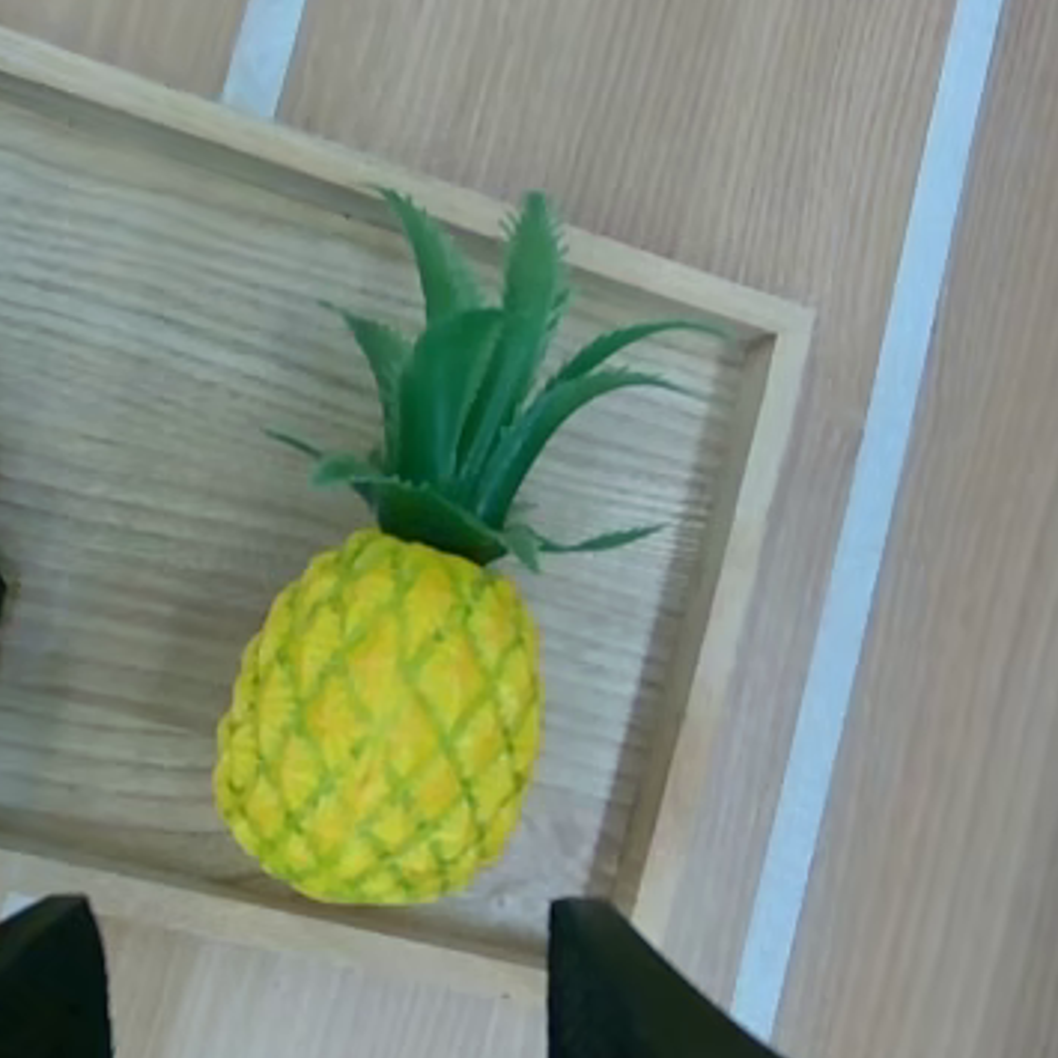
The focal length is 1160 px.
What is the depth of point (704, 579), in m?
0.254
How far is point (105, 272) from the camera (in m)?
0.239
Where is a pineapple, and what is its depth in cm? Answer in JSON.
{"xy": [379, 734], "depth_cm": 19.1}
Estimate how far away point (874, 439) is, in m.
0.280
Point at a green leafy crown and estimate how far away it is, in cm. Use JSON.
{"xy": [472, 421], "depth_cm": 20.0}
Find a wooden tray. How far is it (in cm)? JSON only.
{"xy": [123, 251], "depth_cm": 24.0}
